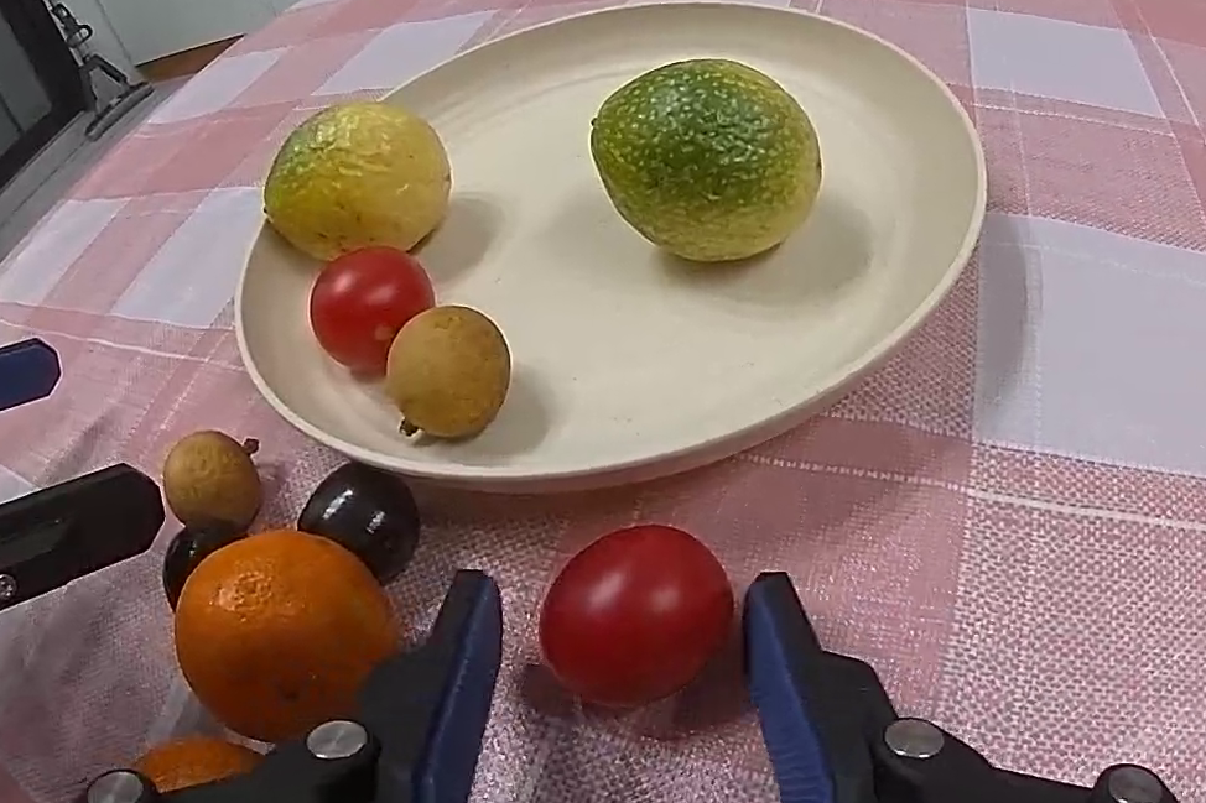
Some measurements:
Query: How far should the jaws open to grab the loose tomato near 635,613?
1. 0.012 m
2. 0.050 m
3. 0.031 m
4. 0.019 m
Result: 3
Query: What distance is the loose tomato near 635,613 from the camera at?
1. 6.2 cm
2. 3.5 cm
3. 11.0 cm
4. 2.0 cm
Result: 3
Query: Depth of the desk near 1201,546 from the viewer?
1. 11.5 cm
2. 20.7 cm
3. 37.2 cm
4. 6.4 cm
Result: 1
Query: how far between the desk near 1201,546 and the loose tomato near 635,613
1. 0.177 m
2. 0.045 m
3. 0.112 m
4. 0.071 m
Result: 3
